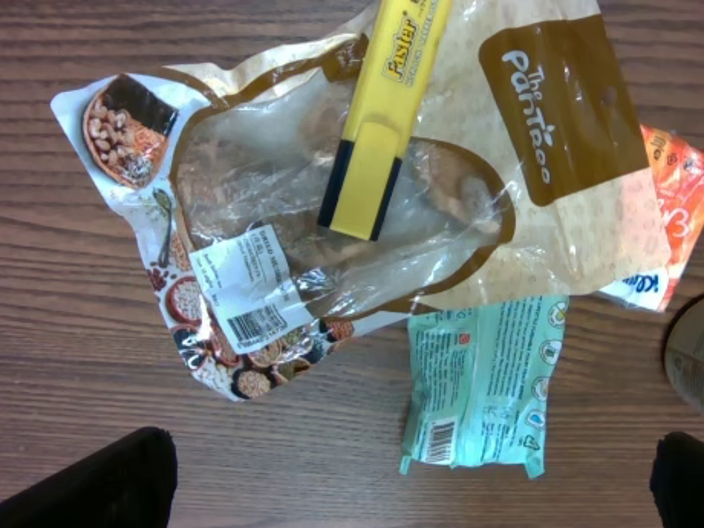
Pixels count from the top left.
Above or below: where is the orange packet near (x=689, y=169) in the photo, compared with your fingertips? Above.
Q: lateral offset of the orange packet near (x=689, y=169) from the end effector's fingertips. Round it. 0.12 meters right.
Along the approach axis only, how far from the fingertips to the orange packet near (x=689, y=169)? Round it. 0.15 meters.
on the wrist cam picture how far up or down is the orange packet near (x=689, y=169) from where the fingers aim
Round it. 0.02 meters up.
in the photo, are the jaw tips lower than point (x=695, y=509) No.
